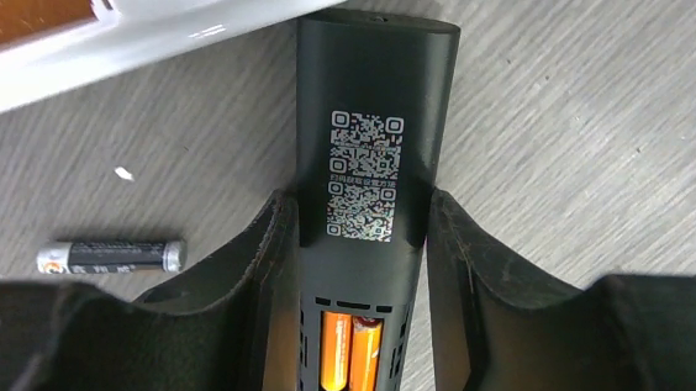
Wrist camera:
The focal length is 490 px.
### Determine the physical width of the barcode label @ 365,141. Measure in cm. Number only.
1.8

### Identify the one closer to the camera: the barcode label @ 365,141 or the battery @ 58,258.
barcode label

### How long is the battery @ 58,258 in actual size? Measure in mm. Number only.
43

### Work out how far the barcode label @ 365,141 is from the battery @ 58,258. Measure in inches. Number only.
4.1

